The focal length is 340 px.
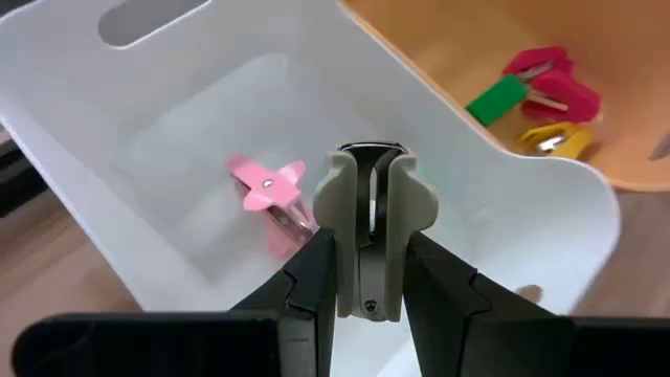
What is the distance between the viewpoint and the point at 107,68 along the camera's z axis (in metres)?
0.15

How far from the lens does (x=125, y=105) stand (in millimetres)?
163

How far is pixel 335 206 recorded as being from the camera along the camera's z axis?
91 millimetres

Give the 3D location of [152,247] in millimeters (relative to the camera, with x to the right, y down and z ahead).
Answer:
(-76, 23, 138)

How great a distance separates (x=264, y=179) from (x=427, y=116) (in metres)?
0.08

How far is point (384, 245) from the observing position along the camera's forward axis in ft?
0.30

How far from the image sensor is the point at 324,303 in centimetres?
7.2

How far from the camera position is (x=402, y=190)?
87mm

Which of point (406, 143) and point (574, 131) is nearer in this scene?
point (406, 143)

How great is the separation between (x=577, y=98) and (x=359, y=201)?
0.18 meters

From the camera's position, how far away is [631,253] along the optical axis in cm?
20.1

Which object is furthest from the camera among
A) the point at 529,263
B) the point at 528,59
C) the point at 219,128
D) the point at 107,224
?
the point at 528,59

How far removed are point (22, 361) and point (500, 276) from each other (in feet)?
0.48

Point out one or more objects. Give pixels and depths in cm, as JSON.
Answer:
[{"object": "white bin", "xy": [544, 209], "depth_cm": 13.4}, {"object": "grey stapler remover", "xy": [369, 199], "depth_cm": 9.2}]

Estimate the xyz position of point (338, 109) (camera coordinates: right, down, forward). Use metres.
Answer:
(0.001, -0.048, 0.197)

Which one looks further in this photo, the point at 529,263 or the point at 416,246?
the point at 529,263

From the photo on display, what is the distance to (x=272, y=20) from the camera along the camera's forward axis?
0.19 m

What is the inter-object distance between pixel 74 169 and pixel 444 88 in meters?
0.20
